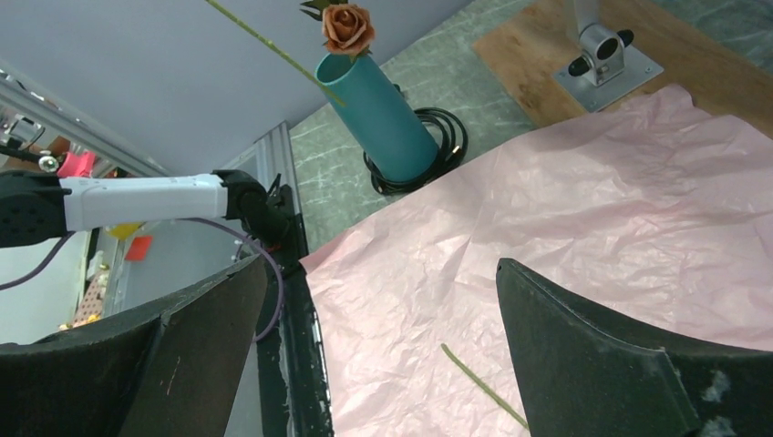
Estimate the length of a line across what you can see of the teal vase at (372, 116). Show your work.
Real size ≈ 8.3 cm
Edges: (351, 132), (401, 95)
Size in pixels = sqrt((401 - 351)^2 + (132 - 95)^2) = 62 px
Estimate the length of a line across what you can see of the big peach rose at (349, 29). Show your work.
Real size ≈ 4.8 cm
Edges: (323, 29), (373, 29)
Size in pixels = 373 - 323 = 50 px
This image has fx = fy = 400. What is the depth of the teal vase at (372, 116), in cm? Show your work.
Depth = focal length * real size / size in pixels = 400 * 8.3 / 62 = 53.5 cm
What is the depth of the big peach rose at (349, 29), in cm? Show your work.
Depth = focal length * real size / size in pixels = 400 * 4.8 / 50 = 38.4 cm
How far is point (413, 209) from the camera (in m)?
0.56
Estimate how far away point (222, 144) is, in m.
0.90
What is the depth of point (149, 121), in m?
0.81
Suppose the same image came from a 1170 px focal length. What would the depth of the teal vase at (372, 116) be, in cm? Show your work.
Depth = focal length * real size / size in pixels = 1170 * 8.3 / 62 = 156.6 cm
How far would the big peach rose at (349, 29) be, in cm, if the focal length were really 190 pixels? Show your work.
Depth = focal length * real size / size in pixels = 190 * 4.8 / 50 = 18.2 cm
